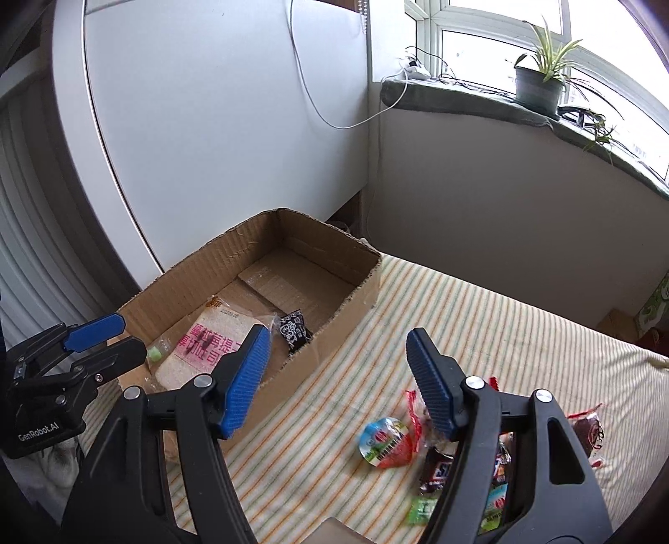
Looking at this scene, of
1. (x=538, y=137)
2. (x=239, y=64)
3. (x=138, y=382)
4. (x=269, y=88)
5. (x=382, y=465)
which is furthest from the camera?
(x=538, y=137)

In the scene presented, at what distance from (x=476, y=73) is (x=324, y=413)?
4.719 ft

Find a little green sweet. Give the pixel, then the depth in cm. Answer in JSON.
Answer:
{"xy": [154, 355], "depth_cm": 21.3}

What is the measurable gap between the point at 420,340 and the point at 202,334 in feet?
0.627

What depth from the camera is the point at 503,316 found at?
0.808 ft

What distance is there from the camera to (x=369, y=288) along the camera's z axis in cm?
23.3

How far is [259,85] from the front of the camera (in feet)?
1.014

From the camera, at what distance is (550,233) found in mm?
507

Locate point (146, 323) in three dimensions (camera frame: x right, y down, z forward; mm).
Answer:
(-212, 65, 225)

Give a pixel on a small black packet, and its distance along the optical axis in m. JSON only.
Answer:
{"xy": [295, 330], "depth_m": 0.239}

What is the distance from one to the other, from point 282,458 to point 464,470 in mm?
177

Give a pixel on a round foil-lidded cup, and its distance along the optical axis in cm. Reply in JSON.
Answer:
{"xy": [386, 441], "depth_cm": 15.9}

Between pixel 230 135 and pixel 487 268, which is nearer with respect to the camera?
pixel 230 135

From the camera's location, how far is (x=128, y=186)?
0.208 metres

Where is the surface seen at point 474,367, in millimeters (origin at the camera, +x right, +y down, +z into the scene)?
(133, 99, 210)

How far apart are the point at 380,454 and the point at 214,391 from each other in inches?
5.82

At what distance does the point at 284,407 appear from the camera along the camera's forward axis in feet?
0.645

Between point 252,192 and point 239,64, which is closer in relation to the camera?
point 239,64

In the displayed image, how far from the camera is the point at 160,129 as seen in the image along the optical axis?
0.216m

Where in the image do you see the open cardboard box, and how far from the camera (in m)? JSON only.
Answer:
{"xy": [196, 272], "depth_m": 0.264}

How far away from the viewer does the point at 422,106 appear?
20.84 inches

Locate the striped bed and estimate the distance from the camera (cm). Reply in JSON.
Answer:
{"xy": [480, 317], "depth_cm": 25.0}
